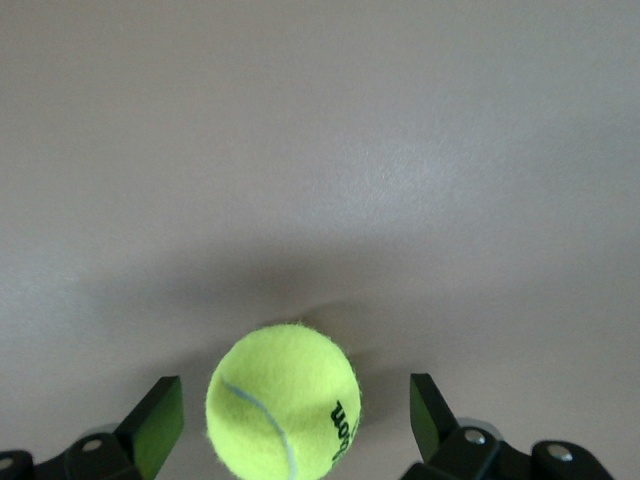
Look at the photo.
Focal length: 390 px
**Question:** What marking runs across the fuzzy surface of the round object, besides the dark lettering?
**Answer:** A pale curved seam line runs across it.

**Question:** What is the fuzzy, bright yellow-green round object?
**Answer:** A tennis ball

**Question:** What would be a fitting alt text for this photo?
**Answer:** A tennis ball sits between two black gripper fingers on a plain grey surface.

